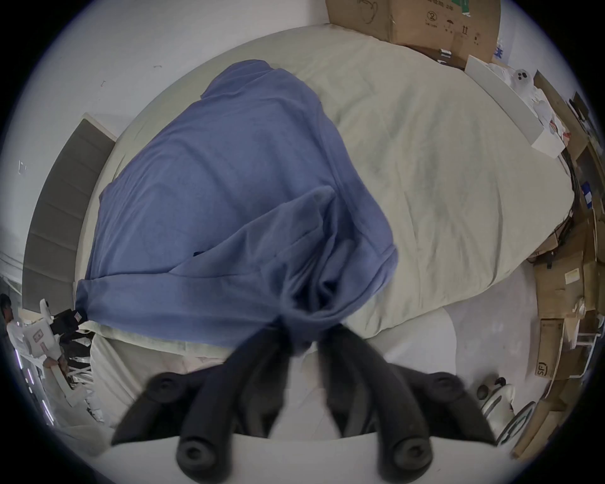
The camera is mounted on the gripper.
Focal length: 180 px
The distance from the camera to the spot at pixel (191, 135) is 19.3 centimeters.
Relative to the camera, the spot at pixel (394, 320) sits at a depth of 11.8 centimeters.
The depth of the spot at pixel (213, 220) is 16.5 centimeters.
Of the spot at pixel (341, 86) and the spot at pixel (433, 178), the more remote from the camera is the spot at pixel (341, 86).
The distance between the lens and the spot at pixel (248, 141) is 17.7 centimeters.
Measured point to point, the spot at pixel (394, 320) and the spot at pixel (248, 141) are 22.7 centimeters apart.
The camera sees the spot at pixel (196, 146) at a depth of 18.6 centimeters.
